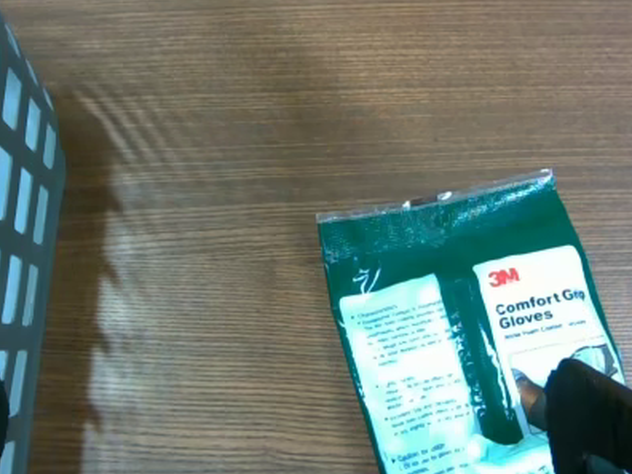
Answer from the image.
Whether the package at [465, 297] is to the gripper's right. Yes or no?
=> Yes.
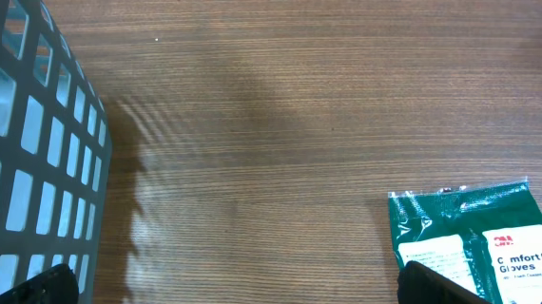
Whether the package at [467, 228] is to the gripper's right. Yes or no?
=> Yes.
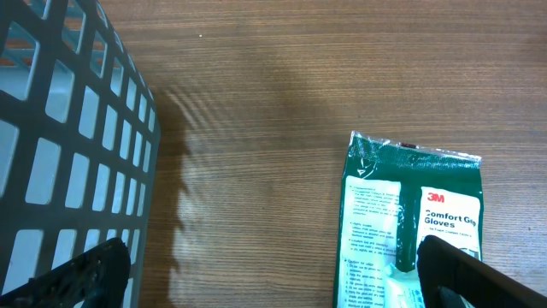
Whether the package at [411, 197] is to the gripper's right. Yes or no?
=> Yes.
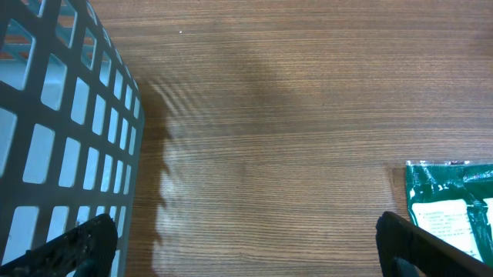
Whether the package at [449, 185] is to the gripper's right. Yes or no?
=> Yes.
